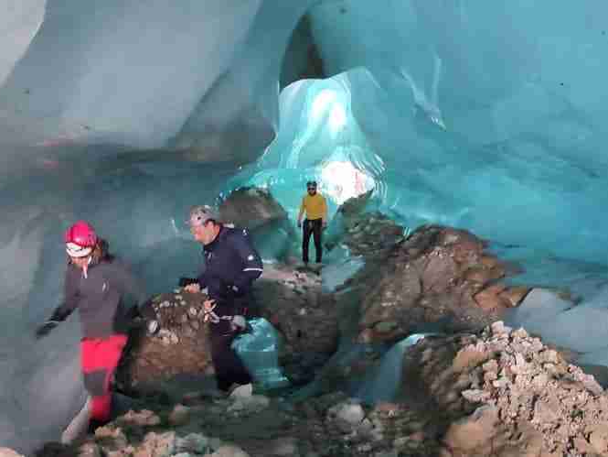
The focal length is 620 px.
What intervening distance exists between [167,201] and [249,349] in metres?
2.32

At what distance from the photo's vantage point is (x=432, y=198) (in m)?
9.10

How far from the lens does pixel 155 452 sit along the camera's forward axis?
227cm

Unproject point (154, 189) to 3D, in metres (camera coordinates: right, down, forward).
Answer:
(-1.35, -0.36, 5.54)

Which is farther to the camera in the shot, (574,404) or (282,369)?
(282,369)

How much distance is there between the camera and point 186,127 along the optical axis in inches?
173

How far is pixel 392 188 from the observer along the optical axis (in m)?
11.5

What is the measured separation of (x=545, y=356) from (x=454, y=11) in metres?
3.29

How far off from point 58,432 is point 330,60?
5754mm

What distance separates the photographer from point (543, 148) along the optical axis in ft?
16.9

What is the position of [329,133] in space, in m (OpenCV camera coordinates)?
(0.65, -2.44, 15.90)

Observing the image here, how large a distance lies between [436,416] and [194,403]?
4.04 feet

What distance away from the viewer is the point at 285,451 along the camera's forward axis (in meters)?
2.41

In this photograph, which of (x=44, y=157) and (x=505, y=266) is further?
(x=505, y=266)

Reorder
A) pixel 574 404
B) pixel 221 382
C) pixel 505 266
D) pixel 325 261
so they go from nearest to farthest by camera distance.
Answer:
pixel 574 404 < pixel 221 382 < pixel 505 266 < pixel 325 261

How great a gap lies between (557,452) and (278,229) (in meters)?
7.72

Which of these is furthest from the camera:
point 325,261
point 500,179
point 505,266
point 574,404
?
point 325,261

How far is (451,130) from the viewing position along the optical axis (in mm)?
6584

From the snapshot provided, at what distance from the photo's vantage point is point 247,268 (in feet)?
11.8

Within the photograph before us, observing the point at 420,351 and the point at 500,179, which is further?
the point at 500,179

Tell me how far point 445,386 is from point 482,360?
7.6 inches

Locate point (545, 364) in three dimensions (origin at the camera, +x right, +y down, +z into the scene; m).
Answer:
(0.98, 0.55, 2.57)

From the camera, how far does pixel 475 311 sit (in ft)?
14.2
